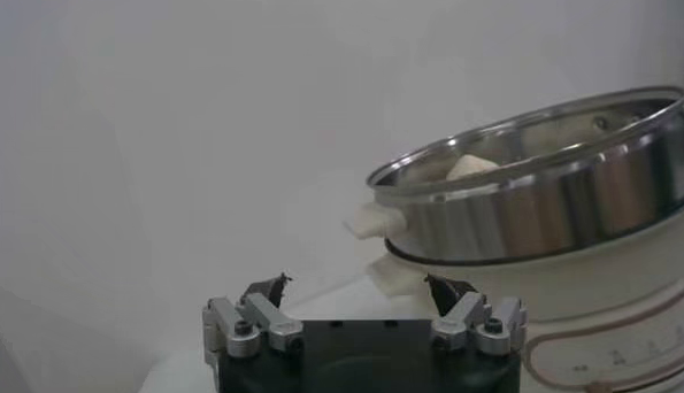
Q1. Compute the norm of the vector from the steamer at (543, 202) to pixel (151, 388).
A1. 622 millimetres

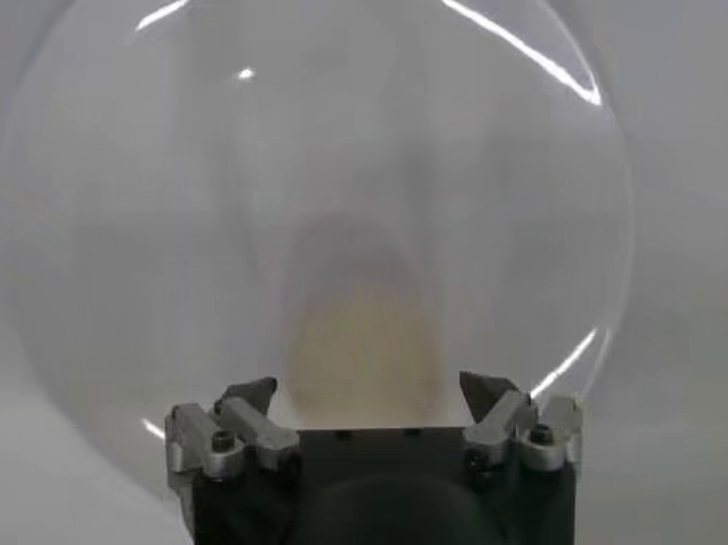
Q2. Compute the norm of the vector from the baozi at (361, 341) to pixel (718, 410).
A2. 211 millimetres

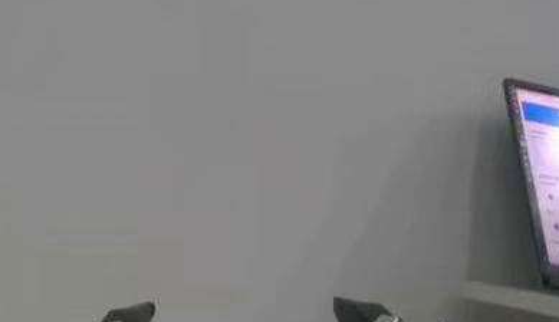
Q3. Compute the norm of the vector from pixel (482, 213) to pixel (345, 252).
A3. 188 millimetres

